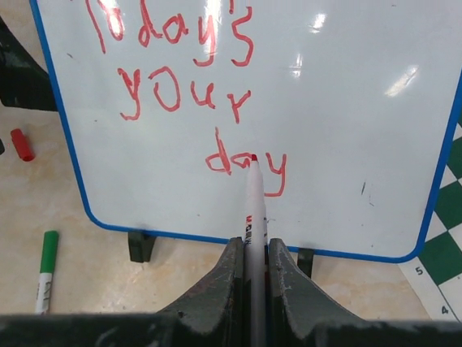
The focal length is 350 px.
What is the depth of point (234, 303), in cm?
8.2
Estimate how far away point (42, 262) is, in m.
0.334
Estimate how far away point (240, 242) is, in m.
0.130
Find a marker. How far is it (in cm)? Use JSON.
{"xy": [50, 240], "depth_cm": 34.3}
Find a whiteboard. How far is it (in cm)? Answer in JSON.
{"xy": [333, 76], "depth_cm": 23.1}
